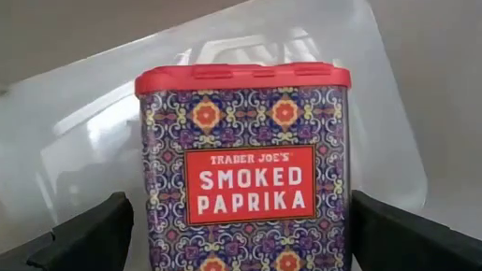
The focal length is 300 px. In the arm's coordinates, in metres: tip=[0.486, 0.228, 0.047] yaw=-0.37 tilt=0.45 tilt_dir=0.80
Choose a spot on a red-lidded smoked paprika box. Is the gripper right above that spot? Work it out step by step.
Red-lidded smoked paprika box: at (249, 184)
Going straight down, the gripper lands at: (237, 207)
Error right in the image ≈ -0.004 m
Error up in the image ≈ 0.009 m
Image right, in the arm's axes = (cos(yaw), sin(yaw)) = (cos(-0.37), sin(-0.37)) = (0.932, -0.362)
Image up, in the arm's axes = (-sin(yaw), cos(yaw)) = (0.362, 0.932)
Move = error right × image right + error up × image up = -0.004 × (0.932, -0.362) + 0.009 × (0.362, 0.932) = (0.000, 0.010) m
Goal = tip + move = (0.486, 0.228) + (0.000, 0.010) = (0.486, 0.238) m
Distance to move = √(0.000² + 0.010²) = 0.010 m
Lined up (within 0.02 m)? 0.010 < 0.02, so yes
